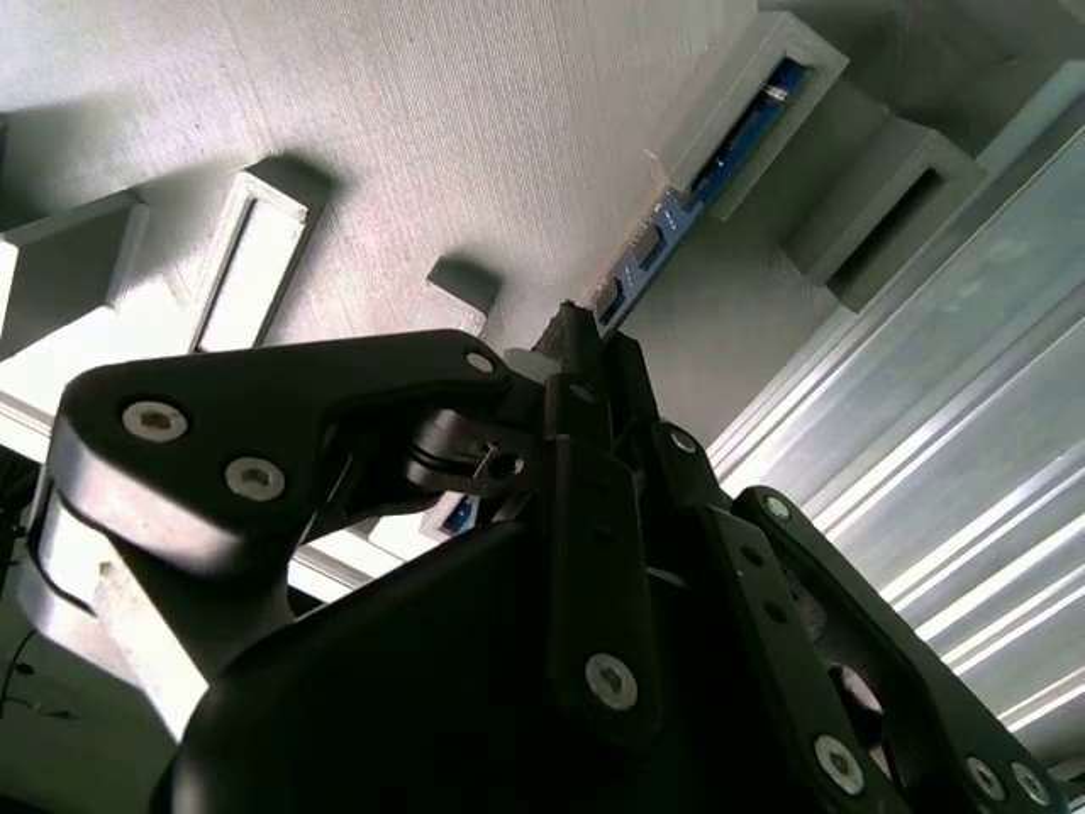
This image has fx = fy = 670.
Query: check: width of the grey box @ <909, 178> < 6 centimetres?
Result: Yes.
Query: Guess how far the grey box @ <909, 178> is from the lens. Roughly is fine. Write numbers in words.
Result: Thirteen centimetres.
